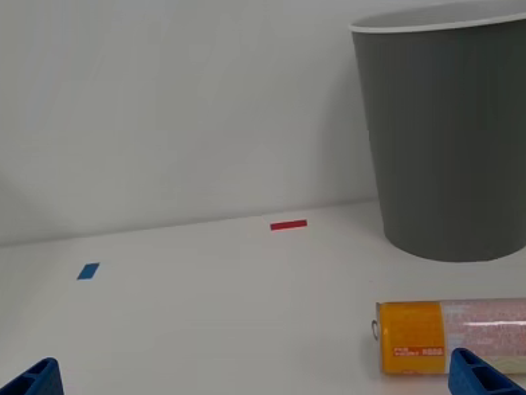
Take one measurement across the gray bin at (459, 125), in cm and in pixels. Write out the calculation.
Physical size ≈ 27.9 cm
Opposite edges: (465, 1), (506, 254)
Size in the image = √((506 − 465)² + (254 − 1)²) = 256 px
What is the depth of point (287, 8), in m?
0.59
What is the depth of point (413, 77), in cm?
44.8
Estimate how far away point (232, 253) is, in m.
0.61
